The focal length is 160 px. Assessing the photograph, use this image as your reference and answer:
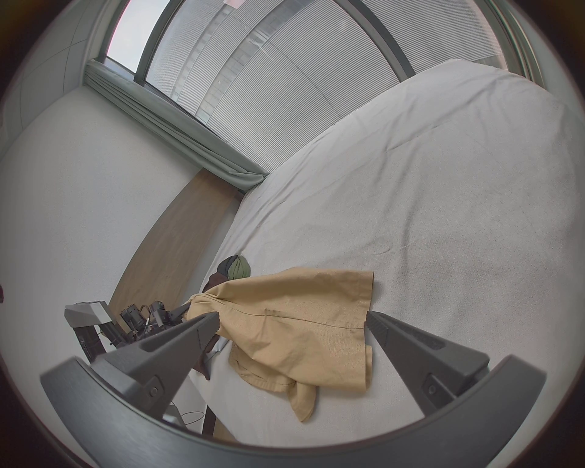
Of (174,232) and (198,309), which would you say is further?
(174,232)

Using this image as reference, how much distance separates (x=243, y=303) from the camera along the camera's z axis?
0.338 m

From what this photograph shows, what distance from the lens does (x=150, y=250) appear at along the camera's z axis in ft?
2.601

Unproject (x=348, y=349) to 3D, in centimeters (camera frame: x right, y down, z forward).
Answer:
(7.6, 15.5, 17.6)

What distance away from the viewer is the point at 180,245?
37.05 inches

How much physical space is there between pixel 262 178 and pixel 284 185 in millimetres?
564

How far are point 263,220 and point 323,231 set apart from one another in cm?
40.8

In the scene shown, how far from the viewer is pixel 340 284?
244 millimetres

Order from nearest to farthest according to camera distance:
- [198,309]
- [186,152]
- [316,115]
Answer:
[198,309] < [316,115] < [186,152]

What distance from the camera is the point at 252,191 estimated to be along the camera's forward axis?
132.4 centimetres

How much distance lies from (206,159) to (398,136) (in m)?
1.350

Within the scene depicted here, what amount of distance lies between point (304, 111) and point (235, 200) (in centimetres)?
97.4

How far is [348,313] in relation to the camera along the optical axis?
224 mm

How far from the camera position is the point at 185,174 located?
1165mm

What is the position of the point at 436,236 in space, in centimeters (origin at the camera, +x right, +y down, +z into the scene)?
(22.6, 0.4, 19.3)

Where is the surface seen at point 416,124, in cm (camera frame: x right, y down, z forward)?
(38.1, -33.6, 34.1)

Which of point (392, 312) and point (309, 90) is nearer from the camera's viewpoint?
point (392, 312)

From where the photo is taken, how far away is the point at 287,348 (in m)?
0.221

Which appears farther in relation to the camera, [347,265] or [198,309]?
[198,309]

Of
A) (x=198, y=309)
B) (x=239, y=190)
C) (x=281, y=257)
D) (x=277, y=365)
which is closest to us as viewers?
(x=277, y=365)

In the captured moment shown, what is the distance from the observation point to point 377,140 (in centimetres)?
44.3

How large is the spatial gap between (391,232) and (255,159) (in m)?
1.372

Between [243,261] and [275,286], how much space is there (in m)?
0.366
